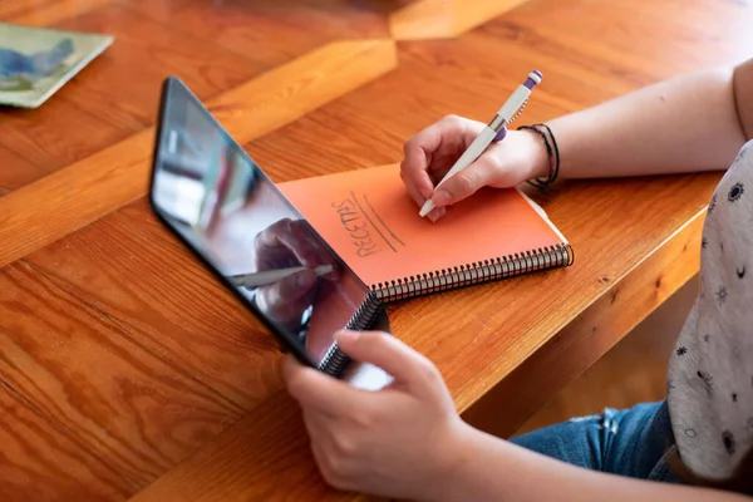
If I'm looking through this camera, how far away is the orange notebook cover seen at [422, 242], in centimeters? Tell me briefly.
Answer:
Along the camera's viewing axis, the orange notebook cover seen at [422, 242] is 94.1 cm out.
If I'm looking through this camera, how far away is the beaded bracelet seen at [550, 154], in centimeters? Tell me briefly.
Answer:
Along the camera's viewing axis, the beaded bracelet seen at [550, 154] is 100.1 cm out.
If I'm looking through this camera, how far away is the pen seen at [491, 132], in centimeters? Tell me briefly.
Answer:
Along the camera's viewing axis, the pen seen at [491, 132] is 97.4 cm out.
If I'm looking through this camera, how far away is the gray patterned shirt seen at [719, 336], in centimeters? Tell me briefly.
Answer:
Along the camera's viewing axis, the gray patterned shirt seen at [719, 336] is 86.8 cm out.
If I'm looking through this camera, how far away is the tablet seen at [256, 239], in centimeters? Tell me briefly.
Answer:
Along the camera's viewing axis, the tablet seen at [256, 239] is 77.9 cm out.
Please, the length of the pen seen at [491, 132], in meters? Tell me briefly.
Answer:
Measured end to end, the pen seen at [491, 132] is approximately 0.144 m.
